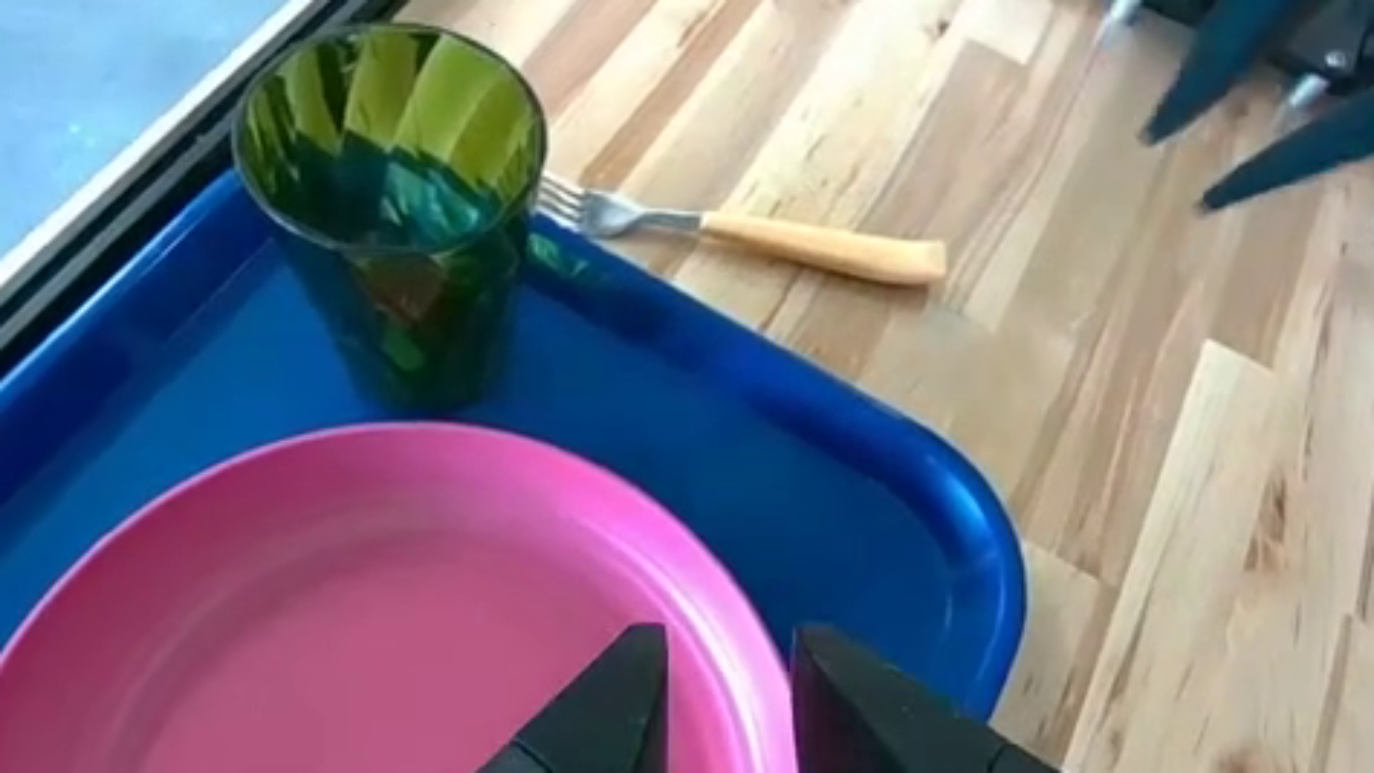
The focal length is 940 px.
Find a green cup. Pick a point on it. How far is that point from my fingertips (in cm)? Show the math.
Where the fingertips would meet: at (741, 669), depth: about 11.0 cm
Green cup: at (394, 178), depth: about 33.6 cm
Ahead = object depth - fingertip depth = 33.6 - 11.0 = 22.6 cm
Right of the fingertips: about -10.3 cm
Down from the fingertips: about -13.7 cm
Distance = sqrt(ahead^2 + right^2 + down^2) = sqrt(22.6^2 + (-10.3)^2 + (-13.7)^2) = 28.4 cm
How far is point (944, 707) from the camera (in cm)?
8.3
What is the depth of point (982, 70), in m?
0.485
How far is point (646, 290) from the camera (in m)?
0.376
